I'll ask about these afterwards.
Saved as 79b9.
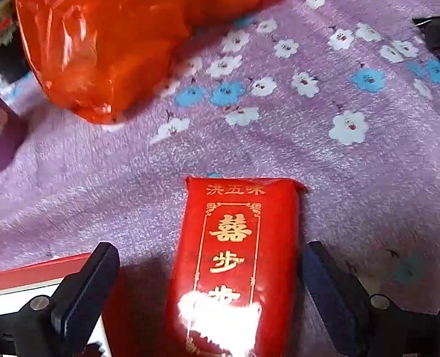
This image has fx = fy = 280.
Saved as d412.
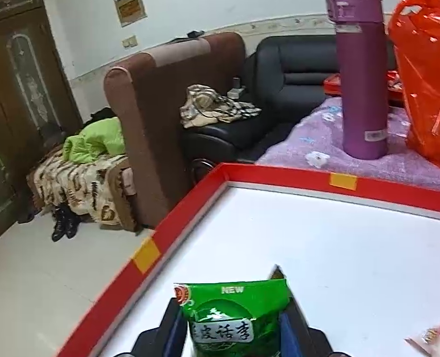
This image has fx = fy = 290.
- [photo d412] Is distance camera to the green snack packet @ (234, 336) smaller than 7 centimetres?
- nope
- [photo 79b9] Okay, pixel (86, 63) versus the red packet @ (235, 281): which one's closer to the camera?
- the red packet @ (235, 281)
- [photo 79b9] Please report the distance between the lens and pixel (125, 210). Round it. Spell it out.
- fifteen centimetres
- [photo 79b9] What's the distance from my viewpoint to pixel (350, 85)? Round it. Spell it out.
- sixteen centimetres
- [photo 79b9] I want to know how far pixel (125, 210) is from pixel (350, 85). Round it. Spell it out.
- sixteen centimetres
